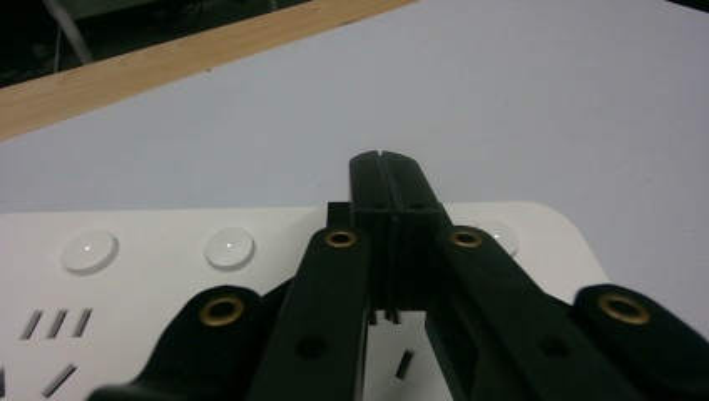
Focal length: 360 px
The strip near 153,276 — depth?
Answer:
106mm
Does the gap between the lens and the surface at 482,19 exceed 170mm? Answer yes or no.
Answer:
yes
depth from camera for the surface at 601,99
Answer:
237mm
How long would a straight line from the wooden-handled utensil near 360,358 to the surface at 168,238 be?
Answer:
not in this picture
